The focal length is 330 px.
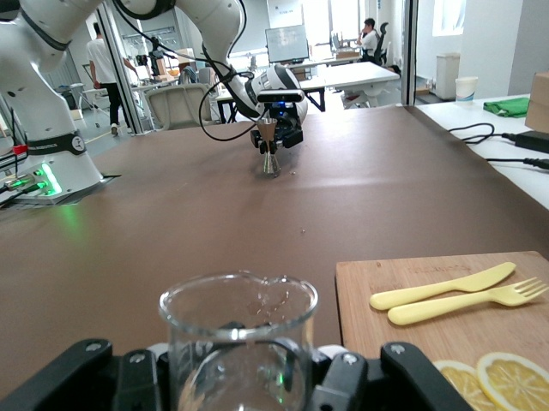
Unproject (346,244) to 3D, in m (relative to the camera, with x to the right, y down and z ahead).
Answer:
(0.104, 0.055, 0.490)

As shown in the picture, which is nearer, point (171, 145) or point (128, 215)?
point (128, 215)

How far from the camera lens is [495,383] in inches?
9.92

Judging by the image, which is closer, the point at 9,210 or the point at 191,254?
the point at 191,254

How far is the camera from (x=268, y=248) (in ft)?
1.666

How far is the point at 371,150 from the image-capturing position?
868 mm

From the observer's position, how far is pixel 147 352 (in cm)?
11.6

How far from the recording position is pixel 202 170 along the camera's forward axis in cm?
89.4

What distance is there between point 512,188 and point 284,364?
628 mm

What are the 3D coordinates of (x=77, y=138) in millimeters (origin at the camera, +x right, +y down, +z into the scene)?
(-504, -175, 835)

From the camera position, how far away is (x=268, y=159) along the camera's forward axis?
0.788 m

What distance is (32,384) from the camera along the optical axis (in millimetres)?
97

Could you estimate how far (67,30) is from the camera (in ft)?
2.355

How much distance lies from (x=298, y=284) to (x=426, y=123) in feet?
3.353

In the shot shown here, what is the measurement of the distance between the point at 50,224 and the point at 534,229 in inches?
34.43

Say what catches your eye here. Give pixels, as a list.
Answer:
- clear glass beaker [238,343]

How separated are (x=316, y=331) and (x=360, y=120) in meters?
0.982

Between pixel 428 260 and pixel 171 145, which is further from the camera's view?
pixel 171 145
